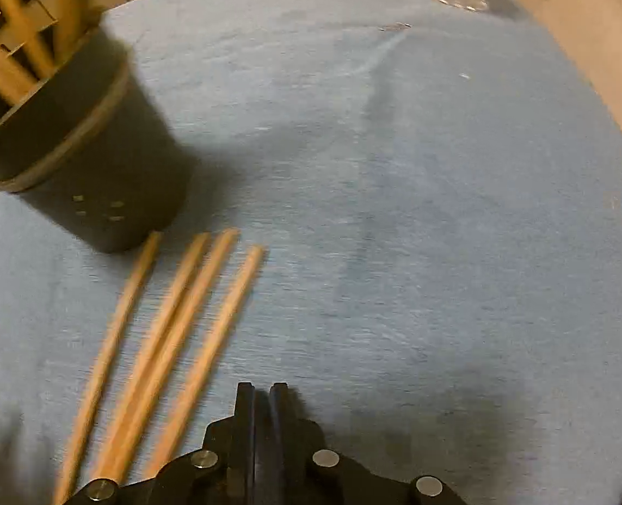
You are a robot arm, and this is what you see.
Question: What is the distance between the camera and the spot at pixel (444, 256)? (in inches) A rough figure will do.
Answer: It's roughly 5 in from the lens.

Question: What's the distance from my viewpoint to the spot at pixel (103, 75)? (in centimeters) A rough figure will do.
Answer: The depth is 8 cm.

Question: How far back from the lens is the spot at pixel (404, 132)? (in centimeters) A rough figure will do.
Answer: It's about 17 cm away.

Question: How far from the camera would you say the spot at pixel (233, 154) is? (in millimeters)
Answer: It's 168 mm away.

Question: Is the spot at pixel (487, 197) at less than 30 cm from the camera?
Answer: Yes

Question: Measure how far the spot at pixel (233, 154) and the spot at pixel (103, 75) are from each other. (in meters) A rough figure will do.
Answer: Close to 0.09 m.

